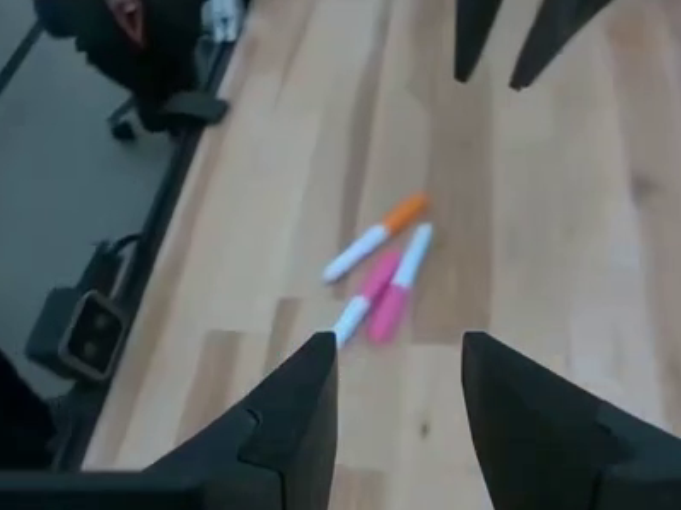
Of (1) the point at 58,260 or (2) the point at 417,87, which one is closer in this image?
(2) the point at 417,87

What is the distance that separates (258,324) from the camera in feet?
1.158

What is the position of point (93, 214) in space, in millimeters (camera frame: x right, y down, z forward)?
(-707, -117, 1588)

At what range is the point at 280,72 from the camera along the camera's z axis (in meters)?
0.482

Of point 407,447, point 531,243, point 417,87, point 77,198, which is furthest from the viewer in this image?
point 77,198

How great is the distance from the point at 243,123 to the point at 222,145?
27 mm

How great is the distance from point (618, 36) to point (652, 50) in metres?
0.029

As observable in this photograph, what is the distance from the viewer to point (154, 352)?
1.169ft

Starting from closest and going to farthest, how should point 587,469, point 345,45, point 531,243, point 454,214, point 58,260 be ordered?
point 587,469
point 531,243
point 454,214
point 345,45
point 58,260

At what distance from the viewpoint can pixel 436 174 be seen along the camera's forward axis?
0.391 metres

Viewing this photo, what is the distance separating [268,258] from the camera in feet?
1.242

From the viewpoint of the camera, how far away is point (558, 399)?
2.93 inches

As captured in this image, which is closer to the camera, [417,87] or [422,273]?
[422,273]

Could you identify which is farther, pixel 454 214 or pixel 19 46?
pixel 19 46

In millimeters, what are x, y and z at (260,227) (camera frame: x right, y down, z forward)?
(-57, -19, 394)

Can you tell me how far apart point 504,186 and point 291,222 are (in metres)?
0.149

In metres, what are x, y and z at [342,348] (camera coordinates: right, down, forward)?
(0.001, 0.056, 0.333)

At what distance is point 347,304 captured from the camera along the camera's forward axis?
34.9 cm

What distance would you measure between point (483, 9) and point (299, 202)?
7.05 inches

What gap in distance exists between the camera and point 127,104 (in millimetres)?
1703

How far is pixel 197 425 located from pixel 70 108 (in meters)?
1.850

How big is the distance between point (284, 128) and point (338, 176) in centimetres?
7.2

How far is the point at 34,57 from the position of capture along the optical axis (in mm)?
2078
